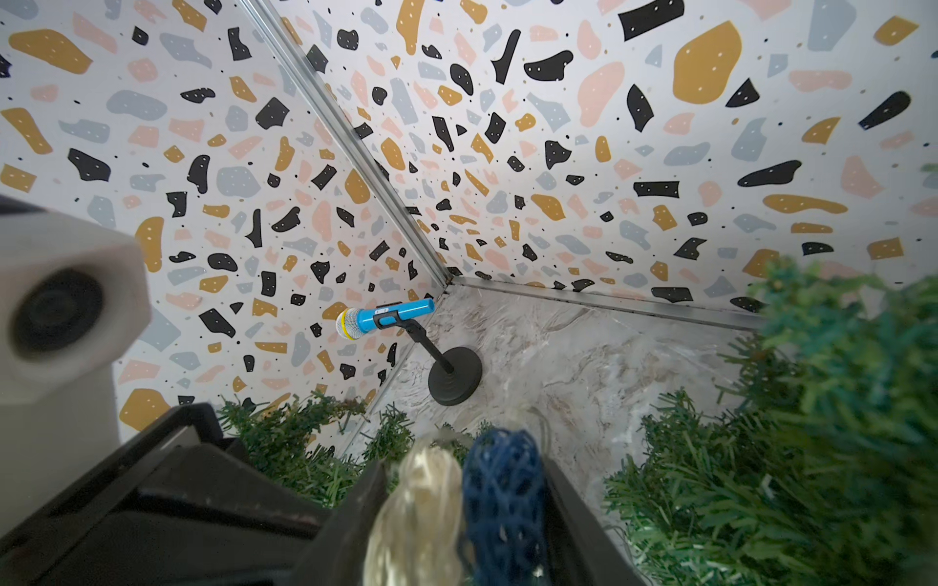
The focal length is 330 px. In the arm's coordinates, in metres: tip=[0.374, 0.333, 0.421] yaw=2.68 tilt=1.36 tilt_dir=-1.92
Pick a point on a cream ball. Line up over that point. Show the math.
Cream ball: at (425, 508)
Going straight down, the gripper lands at: (464, 478)
Gap right in the picture ≈ -0.007 m
Gap up in the picture ≈ -0.009 m
Picture right, in the arm's axes = (cos(yaw), sin(yaw)) = (cos(2.68), sin(2.68)) = (-0.895, 0.445)
Picture up, in the arm's axes = (-sin(yaw), cos(yaw)) = (-0.445, -0.895)
Move = gap right × picture right + gap up × picture up = -0.007 × (-0.895, 0.445) + (-0.009) × (-0.445, -0.895) = (0.010, 0.005) m
Goal = tip + move = (0.374, 0.333) + (0.010, 0.005) = (0.384, 0.338) m
Distance to move = √(0.010² + 0.005²) = 0.011 m
Already lined up (within 0.02 m)? 0.011 < 0.02, so yes
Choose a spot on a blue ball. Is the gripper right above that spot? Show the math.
Blue ball: at (502, 502)
Going straight down, the gripper lands at: (464, 478)
Gap right in the picture ≈ 0.014 m
Gap up in the picture ≈ -0.010 m
Picture right, in the arm's axes = (cos(yaw), sin(yaw)) = (cos(2.68), sin(2.68)) = (-0.895, 0.445)
Picture up, in the arm's axes = (-sin(yaw), cos(yaw)) = (-0.445, -0.895)
Move = gap right × picture right + gap up × picture up = 0.014 × (-0.895, 0.445) + (-0.010) × (-0.445, -0.895) = (-0.008, 0.015) m
Goal = tip + move = (0.374, 0.333) + (-0.008, 0.015) = (0.366, 0.348) m
Distance to move = √((-0.008)² + 0.015²) = 0.017 m
Lined up (within 0.02 m)? 0.017 < 0.02, so yes
